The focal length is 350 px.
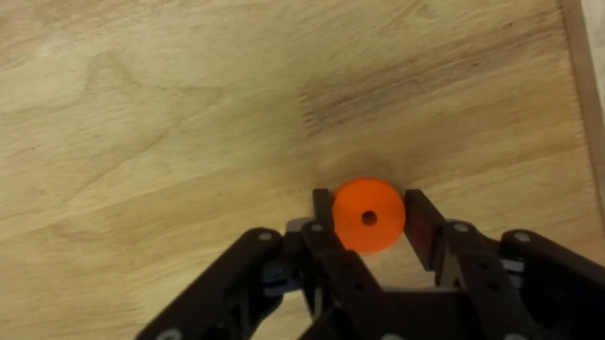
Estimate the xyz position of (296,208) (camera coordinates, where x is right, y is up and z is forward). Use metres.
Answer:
(-0.004, -0.019, 0.176)

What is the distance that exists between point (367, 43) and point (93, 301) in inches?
7.53

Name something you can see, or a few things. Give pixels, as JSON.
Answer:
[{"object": "ring", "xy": [370, 234]}]

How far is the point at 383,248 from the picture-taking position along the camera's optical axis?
161mm

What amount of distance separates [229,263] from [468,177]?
5.11 inches

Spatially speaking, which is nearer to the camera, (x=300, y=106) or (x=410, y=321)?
(x=410, y=321)

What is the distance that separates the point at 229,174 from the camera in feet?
0.57

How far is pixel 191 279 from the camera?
18.0cm

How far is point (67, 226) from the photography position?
0.576 feet

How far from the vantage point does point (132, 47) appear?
16.5 cm

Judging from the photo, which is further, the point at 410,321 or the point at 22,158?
the point at 22,158

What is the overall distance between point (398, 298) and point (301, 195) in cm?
9.1

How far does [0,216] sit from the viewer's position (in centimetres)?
17.5

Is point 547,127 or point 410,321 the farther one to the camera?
point 547,127

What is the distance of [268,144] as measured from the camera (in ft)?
0.56

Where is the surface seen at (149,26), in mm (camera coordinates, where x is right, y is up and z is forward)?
(-73, 69, 164)

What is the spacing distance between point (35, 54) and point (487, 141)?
0.22 meters

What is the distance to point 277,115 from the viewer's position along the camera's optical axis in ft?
0.56
